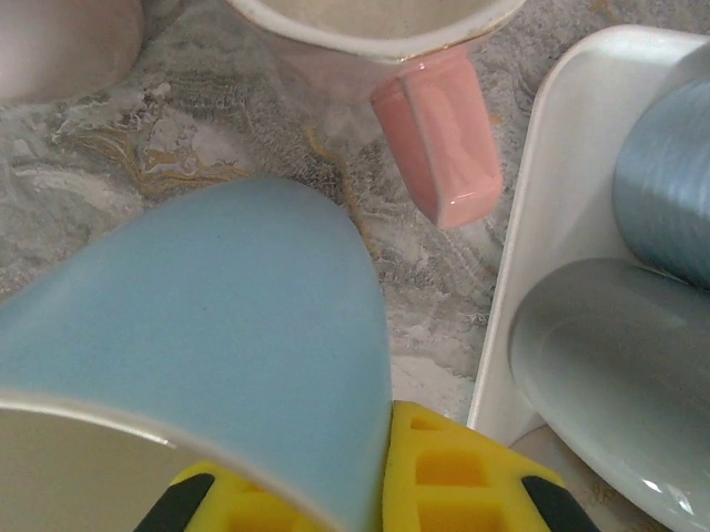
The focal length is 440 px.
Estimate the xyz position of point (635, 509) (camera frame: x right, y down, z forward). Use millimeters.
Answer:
(101, 90, 159)

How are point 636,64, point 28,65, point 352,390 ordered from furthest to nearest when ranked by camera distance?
1. point 636,64
2. point 28,65
3. point 352,390

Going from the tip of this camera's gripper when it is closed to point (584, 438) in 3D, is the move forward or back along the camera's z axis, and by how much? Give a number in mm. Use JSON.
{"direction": "forward", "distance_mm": 64}

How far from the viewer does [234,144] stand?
184 mm

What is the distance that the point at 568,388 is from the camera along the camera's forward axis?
0.533 feet

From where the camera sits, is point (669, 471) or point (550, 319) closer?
point (669, 471)

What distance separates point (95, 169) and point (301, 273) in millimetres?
148

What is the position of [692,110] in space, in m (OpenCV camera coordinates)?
(0.120, -0.057, 0.155)

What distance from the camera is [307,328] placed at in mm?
74

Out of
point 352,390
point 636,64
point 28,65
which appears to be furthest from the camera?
point 636,64

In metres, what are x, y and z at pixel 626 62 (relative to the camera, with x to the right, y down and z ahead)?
(0.111, -0.085, 0.180)

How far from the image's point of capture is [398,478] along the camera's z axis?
0.062 m

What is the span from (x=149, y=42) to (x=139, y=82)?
0.64 inches

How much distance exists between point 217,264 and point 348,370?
2.9 cm

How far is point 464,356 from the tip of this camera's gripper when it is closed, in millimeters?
126

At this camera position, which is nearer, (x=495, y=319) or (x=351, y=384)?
(x=351, y=384)

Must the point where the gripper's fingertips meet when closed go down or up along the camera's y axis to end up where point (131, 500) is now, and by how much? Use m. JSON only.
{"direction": "down", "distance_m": 0.019}

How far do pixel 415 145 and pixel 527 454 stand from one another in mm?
175

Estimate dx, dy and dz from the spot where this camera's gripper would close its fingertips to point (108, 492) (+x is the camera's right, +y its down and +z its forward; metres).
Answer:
(-0.059, 0.016, 0.005)

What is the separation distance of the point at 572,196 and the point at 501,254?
4.0cm

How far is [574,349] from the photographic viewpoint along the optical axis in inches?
6.43

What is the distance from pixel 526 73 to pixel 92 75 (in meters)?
0.170

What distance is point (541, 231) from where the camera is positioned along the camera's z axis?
19.5 centimetres

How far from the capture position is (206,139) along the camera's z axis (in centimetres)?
18.3

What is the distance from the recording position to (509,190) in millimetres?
193

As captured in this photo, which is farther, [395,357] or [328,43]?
[395,357]

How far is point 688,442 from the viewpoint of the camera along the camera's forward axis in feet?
0.382
